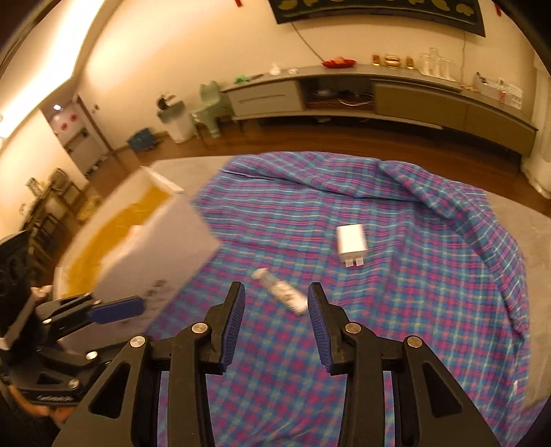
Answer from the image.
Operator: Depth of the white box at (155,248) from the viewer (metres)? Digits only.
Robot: 0.232
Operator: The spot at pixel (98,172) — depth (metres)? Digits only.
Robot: 3.332
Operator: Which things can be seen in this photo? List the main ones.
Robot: Black gripper, checkered cloth, two small whitish objects, open white box, low cabinet, small chair
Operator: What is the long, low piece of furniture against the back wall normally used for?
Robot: It is normally used for storing things and for setting items on top.
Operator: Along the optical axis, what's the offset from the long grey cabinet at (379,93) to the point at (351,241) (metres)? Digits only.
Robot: -0.641
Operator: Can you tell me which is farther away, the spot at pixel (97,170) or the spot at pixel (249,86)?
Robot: spot at pixel (97,170)
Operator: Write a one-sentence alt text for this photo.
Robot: A black gripper reaches over a checkered cloth with two small whitish objects on it, with an open white box to the left and a low cabinet along the far wall.
